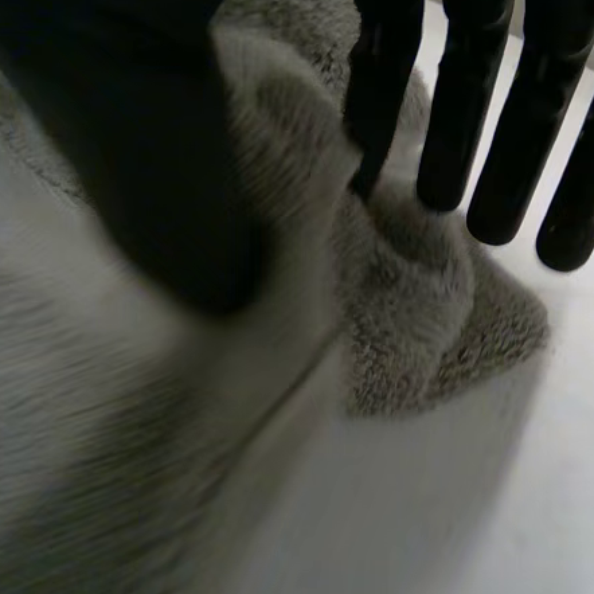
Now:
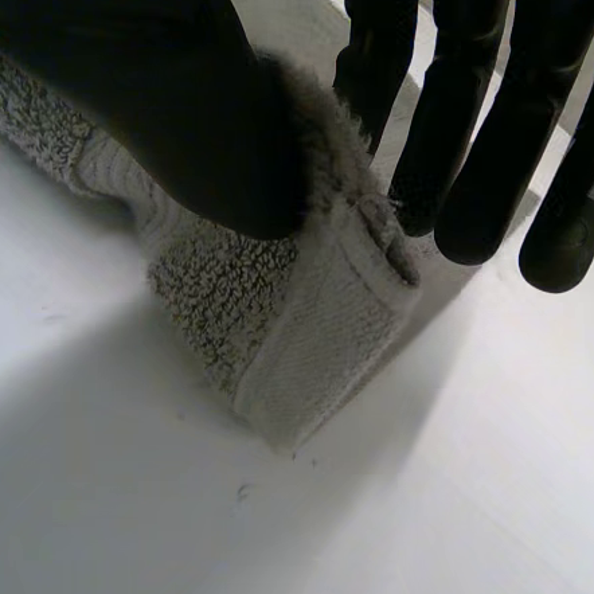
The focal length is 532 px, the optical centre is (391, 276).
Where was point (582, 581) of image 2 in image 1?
out of view
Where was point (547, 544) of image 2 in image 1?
out of view
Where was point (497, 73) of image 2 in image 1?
out of view
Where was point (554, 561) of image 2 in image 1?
out of view
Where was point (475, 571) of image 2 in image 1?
out of view
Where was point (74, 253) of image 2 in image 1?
out of view
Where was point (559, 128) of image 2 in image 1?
out of view
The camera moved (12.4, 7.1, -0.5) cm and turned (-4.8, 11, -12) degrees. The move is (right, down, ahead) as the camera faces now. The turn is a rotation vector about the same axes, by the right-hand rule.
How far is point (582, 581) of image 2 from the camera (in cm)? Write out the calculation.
Match in image 1: out of view, so can't triangulate
Estimated depth ≈ 19.4 cm
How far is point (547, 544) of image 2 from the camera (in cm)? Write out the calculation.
Match in image 1: out of view, so can't triangulate
Estimated depth ≈ 19.6 cm
